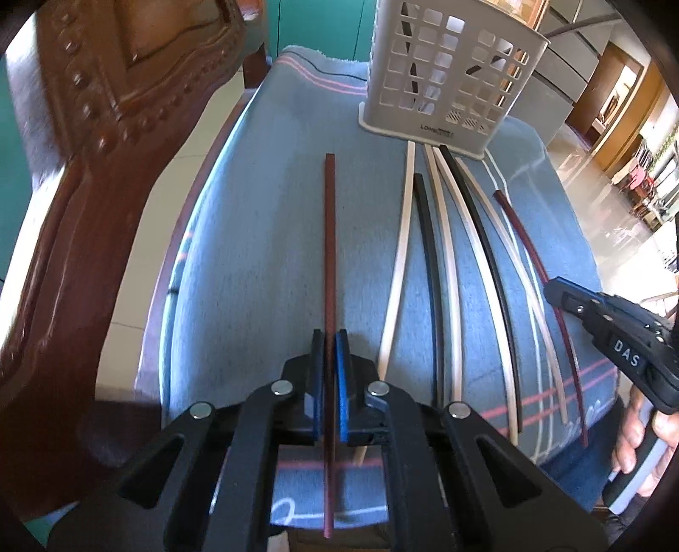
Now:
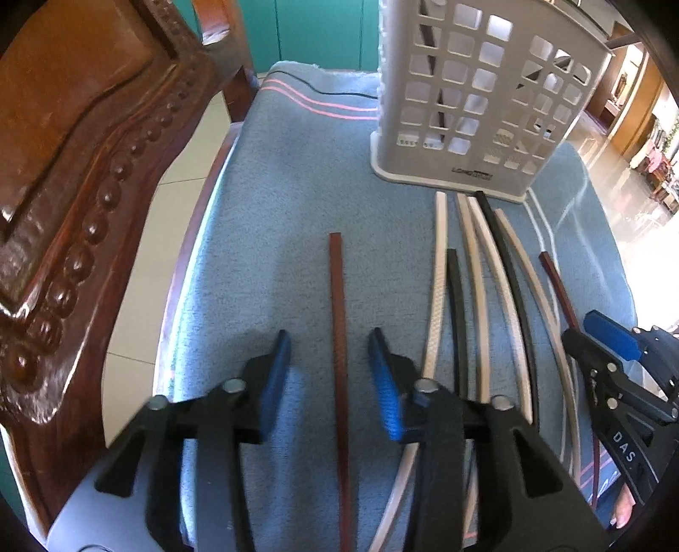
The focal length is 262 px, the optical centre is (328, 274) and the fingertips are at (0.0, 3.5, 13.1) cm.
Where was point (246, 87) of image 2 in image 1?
[262, 61]
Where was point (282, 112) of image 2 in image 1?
[292, 79]
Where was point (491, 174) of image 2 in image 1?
[452, 132]
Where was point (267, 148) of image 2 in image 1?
[278, 102]
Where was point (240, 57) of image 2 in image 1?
[262, 36]
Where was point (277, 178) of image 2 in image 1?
[287, 120]
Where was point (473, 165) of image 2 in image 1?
[437, 124]
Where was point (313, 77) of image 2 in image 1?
[317, 60]
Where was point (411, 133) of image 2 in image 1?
[391, 95]
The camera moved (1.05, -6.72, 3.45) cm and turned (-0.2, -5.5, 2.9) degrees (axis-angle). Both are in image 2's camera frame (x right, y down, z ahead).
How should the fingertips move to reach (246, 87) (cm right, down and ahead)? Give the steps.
In image 1: (262, 61)
Lens distortion: too large to triangulate
Depth by eye ~ 19.1 cm
Right of the camera ~ -7.7 cm
Down from the camera ~ -17.6 cm
Offset = (right, down, depth) - fingertips = (-7.7, -17.6, 19.1) - (0.0, 3.5, 13.1) = (-7.7, -21.1, 6.0) cm
Between the fingers? no
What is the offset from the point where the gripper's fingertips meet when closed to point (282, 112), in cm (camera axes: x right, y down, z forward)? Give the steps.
In image 1: (292, 79)
Lens distortion: too large to triangulate
Depth by eye ~ 17.5 cm
Right of the camera ~ -3.6 cm
Down from the camera ~ -12.7 cm
Offset = (right, down, depth) - fingertips = (-3.6, -12.7, 17.5) - (0.0, 3.5, 13.1) = (-3.6, -16.2, 4.4) cm
Between the fingers? no
